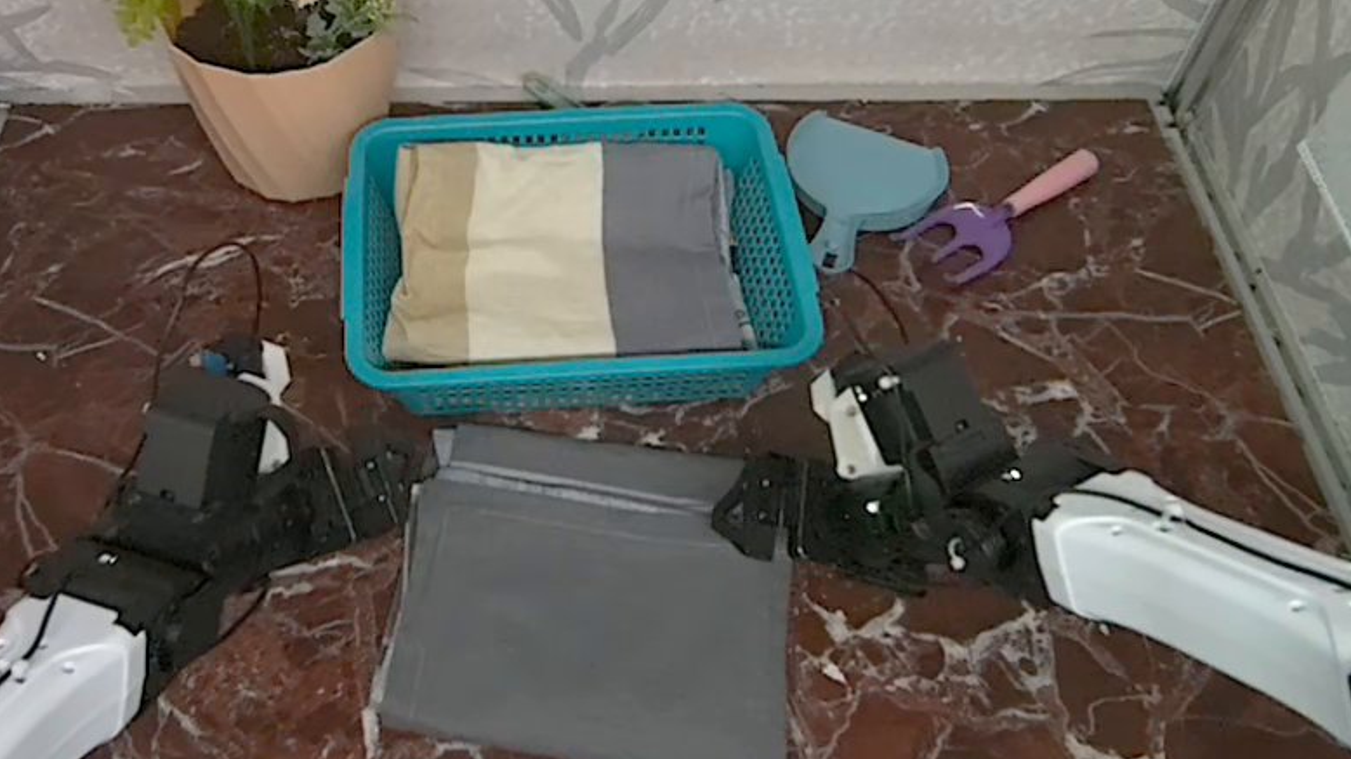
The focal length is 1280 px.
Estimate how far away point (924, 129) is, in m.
1.212
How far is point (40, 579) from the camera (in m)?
0.613
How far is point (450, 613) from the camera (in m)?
0.901
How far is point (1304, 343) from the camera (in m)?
1.105
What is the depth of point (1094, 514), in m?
0.615
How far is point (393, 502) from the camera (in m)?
0.780
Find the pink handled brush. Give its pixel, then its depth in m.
(1077, 167), 1.166 m
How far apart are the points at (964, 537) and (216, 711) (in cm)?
51.3
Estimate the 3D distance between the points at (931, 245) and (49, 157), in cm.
81.1
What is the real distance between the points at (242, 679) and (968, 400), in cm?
52.1
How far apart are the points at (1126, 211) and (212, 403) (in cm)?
85.3
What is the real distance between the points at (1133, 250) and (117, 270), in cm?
88.8
